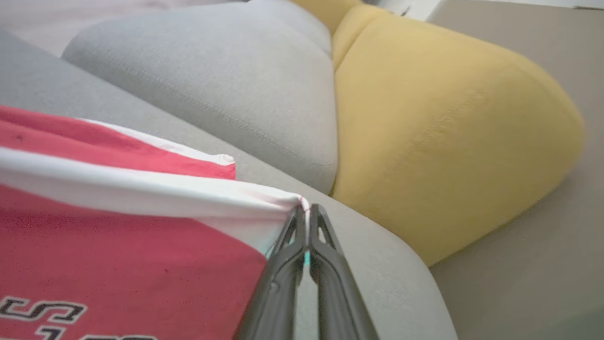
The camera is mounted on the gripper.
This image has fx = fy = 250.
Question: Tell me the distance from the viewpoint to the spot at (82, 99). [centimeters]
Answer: 25.8

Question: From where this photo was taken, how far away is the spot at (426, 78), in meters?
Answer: 0.471

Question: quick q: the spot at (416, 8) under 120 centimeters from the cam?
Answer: no

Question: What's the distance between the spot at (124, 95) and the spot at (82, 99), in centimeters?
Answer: 5.9

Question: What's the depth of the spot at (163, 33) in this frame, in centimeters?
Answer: 50.9

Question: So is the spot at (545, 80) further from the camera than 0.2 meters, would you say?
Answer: yes

